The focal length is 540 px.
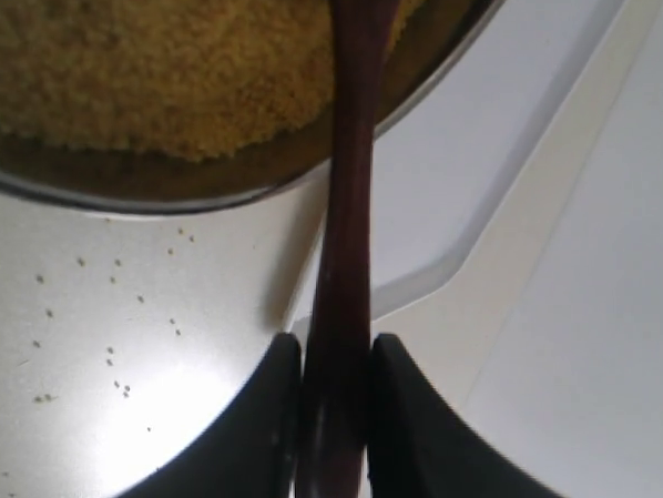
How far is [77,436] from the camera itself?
0.238 m

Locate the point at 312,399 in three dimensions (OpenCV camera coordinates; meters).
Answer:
(-0.004, 0.028, 0.103)

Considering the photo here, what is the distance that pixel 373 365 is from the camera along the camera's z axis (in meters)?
0.105

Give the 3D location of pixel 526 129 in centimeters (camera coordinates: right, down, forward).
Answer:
(12.9, -7.9, 36.0)

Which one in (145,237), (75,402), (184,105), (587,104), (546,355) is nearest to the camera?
(184,105)

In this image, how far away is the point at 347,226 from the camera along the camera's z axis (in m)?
0.101

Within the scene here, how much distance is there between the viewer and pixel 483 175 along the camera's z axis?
14.31 inches

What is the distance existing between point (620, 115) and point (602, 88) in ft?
0.189

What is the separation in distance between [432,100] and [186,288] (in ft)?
0.469

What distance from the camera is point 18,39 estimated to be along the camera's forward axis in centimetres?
7.3

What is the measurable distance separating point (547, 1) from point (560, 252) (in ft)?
1.257

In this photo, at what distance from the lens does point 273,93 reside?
0.365 ft

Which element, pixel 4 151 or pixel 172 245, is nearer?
pixel 4 151

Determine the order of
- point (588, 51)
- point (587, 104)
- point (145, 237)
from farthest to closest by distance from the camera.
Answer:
point (587, 104)
point (588, 51)
point (145, 237)

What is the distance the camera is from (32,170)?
77 millimetres

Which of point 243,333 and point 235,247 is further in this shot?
point 243,333

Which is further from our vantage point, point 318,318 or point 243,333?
point 243,333

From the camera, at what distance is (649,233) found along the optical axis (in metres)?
0.499

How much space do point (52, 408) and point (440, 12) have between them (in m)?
0.197

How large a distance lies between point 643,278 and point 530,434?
0.411 m

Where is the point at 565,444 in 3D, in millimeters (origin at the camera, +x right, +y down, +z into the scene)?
(332, 276, 788)

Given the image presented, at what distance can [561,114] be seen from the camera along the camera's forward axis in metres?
0.394
